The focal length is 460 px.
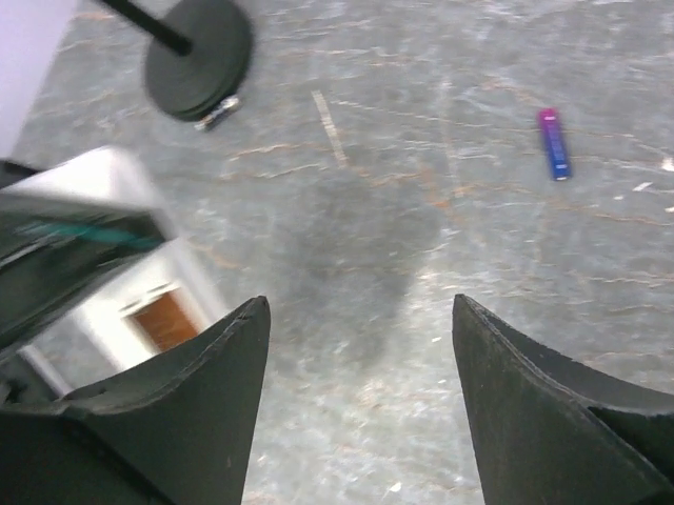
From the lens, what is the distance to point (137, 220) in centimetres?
16.8

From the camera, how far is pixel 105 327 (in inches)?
7.24

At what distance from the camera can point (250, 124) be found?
0.378 m

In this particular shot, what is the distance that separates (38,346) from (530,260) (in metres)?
0.461

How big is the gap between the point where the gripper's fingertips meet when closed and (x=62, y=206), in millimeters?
105

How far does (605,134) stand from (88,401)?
0.284m

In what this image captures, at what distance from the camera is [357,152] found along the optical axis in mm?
329

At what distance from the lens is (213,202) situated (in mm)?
385

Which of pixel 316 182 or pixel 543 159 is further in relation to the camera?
pixel 316 182

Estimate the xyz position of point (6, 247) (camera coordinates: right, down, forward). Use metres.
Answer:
(-0.105, -0.002, 0.150)

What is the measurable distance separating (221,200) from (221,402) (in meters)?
0.298

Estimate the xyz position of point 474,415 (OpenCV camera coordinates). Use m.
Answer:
(0.037, 0.043, 0.118)

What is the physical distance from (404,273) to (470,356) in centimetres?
17.9

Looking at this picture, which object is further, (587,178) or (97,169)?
(587,178)

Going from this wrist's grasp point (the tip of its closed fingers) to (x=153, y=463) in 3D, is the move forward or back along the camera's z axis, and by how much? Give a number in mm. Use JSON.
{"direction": "back", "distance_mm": 79}

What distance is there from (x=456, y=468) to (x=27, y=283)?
24.0 cm

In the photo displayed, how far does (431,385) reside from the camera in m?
0.283

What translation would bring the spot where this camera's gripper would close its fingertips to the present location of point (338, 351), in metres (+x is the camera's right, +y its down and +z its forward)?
(-0.006, 0.051, 0.165)

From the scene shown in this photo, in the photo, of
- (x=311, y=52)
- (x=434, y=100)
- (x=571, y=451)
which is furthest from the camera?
(x=311, y=52)

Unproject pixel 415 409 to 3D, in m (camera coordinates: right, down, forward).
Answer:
(0.050, 0.100, 0.285)

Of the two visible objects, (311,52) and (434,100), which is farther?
(311,52)

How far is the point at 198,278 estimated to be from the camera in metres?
0.200

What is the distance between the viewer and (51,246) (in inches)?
6.16

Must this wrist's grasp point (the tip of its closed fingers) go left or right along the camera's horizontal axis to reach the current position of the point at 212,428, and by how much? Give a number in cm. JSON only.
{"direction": "left", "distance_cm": 3.3}

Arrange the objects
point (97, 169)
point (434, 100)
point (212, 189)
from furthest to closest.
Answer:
point (212, 189), point (434, 100), point (97, 169)

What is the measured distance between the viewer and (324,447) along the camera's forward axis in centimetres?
31.0

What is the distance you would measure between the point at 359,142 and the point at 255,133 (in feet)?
0.314
